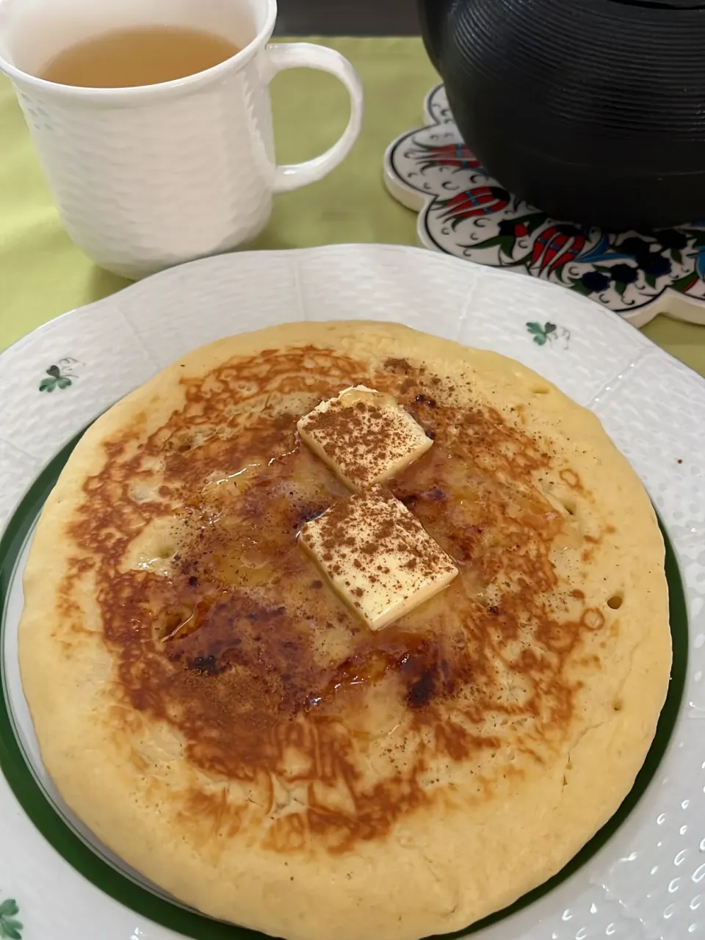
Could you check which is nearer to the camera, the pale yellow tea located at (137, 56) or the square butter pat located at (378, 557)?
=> The square butter pat.
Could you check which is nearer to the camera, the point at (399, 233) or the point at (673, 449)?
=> The point at (673, 449).
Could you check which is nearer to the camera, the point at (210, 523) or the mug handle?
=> The point at (210, 523).
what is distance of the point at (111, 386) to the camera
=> Roughly 16.1 inches.
